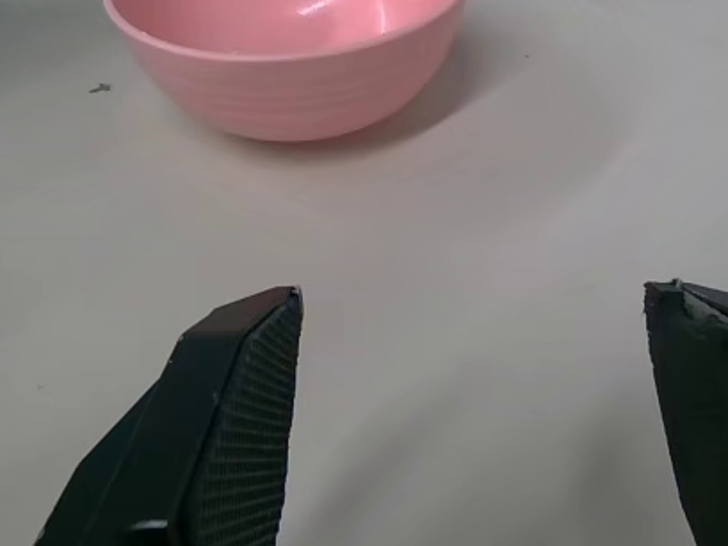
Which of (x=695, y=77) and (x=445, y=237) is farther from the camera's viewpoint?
(x=695, y=77)

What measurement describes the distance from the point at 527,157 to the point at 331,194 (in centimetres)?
7.5

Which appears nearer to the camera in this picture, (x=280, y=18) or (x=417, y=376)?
(x=417, y=376)

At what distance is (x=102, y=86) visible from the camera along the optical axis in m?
0.30

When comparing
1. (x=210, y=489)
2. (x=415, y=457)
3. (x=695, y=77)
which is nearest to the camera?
(x=210, y=489)

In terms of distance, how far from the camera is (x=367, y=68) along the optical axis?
8.61 inches

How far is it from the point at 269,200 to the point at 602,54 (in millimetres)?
167

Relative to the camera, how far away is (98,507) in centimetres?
6.2

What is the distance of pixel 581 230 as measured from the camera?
231 mm

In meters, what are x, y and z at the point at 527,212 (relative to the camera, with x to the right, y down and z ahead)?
(0.056, -0.021, 0.238)

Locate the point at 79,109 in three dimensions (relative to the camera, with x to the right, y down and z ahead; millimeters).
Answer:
(-116, -67, 290)

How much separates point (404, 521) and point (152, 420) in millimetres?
112

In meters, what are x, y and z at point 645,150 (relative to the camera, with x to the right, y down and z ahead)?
(0.107, -0.047, 0.258)

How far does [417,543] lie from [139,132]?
190 mm

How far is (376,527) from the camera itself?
0.17 m

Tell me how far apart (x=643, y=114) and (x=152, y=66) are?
18.7 cm

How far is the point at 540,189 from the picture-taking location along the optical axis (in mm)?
246

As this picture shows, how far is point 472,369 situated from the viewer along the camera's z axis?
0.642ft

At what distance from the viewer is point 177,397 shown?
0.231 ft

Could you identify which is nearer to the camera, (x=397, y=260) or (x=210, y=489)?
(x=210, y=489)

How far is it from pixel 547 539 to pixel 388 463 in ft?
0.14

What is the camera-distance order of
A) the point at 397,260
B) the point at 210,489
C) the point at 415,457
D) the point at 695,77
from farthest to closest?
the point at 695,77 > the point at 397,260 > the point at 415,457 > the point at 210,489

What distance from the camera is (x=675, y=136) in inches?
10.36
